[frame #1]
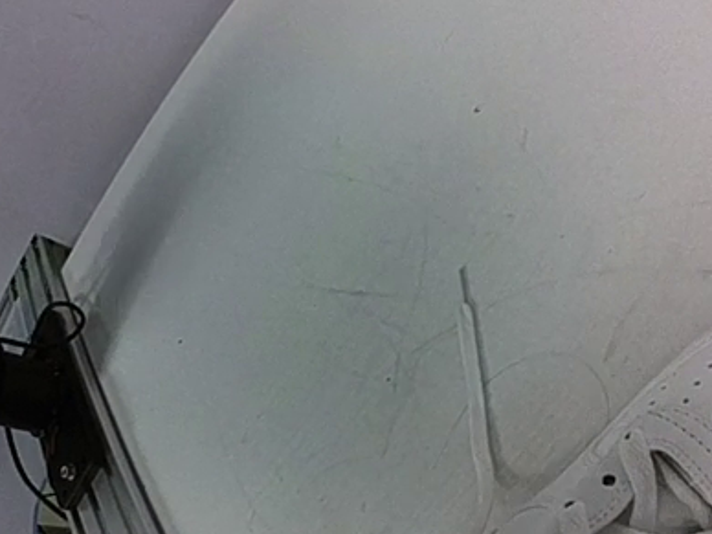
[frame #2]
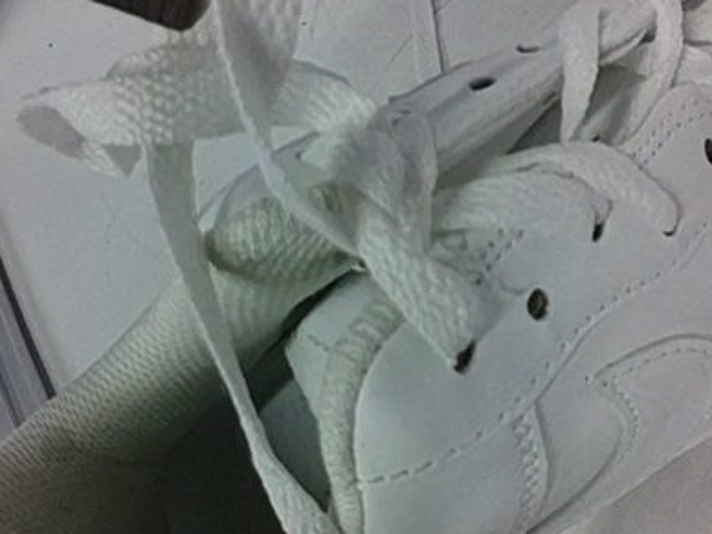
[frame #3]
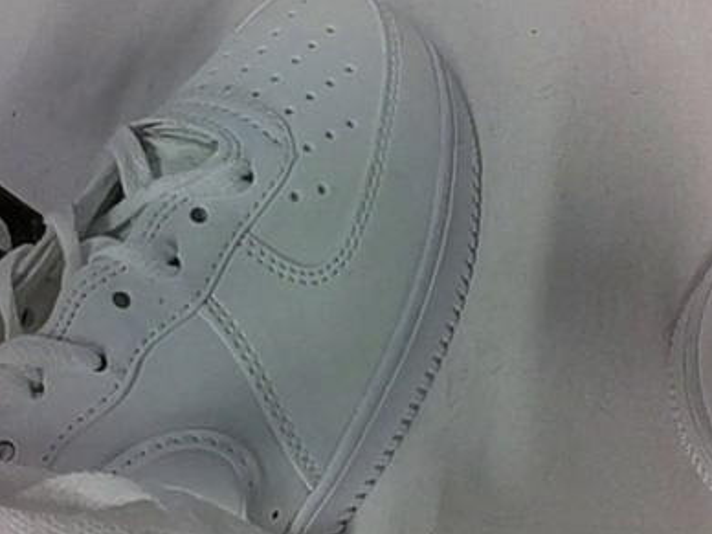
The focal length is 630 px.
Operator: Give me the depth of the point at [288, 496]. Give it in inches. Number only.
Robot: 5.4
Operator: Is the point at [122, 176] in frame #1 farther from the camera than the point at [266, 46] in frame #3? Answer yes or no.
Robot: Yes
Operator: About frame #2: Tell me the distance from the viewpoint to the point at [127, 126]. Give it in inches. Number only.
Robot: 2.6
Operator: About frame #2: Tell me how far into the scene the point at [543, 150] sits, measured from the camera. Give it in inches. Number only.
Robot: 3.1
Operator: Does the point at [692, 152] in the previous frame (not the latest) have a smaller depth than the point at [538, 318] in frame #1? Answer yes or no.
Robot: Yes
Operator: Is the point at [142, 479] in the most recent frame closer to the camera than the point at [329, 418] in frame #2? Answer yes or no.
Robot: No
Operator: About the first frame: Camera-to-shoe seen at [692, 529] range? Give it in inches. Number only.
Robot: 5.8
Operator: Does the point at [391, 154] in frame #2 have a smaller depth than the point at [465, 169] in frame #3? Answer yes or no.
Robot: Yes
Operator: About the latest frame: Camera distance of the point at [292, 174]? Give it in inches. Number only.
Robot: 5.8
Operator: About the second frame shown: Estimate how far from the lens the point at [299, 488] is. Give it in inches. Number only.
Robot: 3.3
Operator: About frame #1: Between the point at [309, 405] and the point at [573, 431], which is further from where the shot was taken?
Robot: point at [309, 405]
